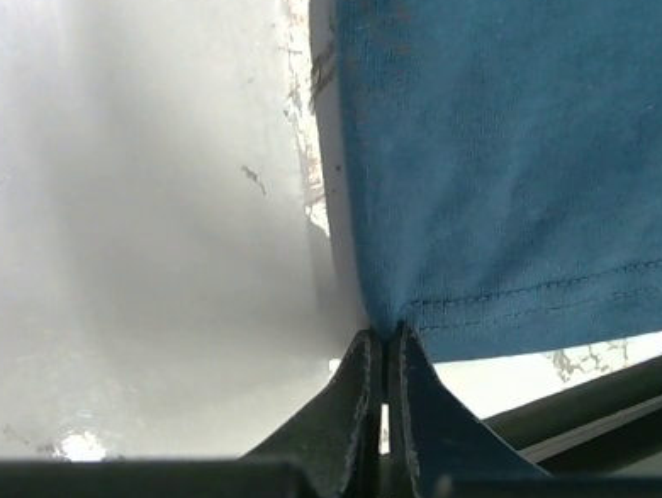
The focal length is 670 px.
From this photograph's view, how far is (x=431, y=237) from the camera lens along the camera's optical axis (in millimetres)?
142

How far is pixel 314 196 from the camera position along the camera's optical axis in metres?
0.13

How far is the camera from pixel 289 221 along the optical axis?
13.3 cm

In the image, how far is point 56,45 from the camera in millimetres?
107

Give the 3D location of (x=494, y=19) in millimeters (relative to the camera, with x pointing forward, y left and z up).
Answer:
(129, -32, 45)

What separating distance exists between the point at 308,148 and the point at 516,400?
0.10m

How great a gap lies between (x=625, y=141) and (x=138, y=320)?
11.3 centimetres

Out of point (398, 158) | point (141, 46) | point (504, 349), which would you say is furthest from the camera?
point (504, 349)

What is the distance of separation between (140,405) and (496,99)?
0.10m

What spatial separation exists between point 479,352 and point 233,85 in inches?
3.30

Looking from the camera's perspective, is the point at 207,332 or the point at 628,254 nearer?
the point at 207,332

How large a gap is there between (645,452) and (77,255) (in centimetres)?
18.4

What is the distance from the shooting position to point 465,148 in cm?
13.8

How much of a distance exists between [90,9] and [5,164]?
0.03 m

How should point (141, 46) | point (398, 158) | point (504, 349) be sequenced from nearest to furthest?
point (141, 46) < point (398, 158) < point (504, 349)

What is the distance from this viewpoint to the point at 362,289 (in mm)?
144

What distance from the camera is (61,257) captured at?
0.12 meters

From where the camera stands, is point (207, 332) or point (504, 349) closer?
point (207, 332)

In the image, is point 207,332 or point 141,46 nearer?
point 141,46

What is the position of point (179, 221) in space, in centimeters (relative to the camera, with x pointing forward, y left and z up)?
(12.5, 2.8, 0.5)

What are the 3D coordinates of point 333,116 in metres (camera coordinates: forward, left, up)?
(0.126, -0.001, 0.025)

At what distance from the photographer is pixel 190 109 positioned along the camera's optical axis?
0.12 meters

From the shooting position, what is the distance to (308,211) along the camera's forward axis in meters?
0.13
